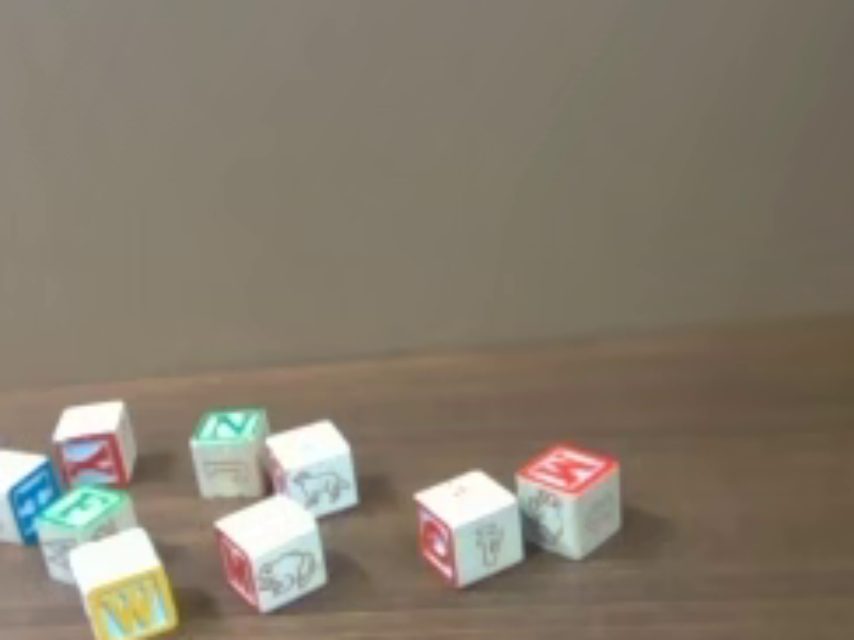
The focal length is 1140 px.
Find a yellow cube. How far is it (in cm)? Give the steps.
Location: (117, 564)
Edges: (106, 540), (142, 639)
Span in the image = sqrt((142 - 106)**2 + (639 - 540)**2) = 105 px
Real span ~ 3.9 cm
Distance from the camera = focal length * real span / span in the image = 1140 * 3.9 / 105 = 42.3 cm
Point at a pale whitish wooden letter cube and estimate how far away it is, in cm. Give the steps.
Location: (467, 508)
Edges: (420, 548), (515, 510)
Span in the image = sqrt((515 - 420)**2 + (548 - 510)**2) = 102 px
Real span ~ 4.0 cm
Distance from the camera = focal length * real span / span in the image = 1140 * 4.0 / 102 = 44.7 cm
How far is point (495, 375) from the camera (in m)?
0.599
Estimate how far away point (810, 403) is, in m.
0.532
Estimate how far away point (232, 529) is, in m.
0.435
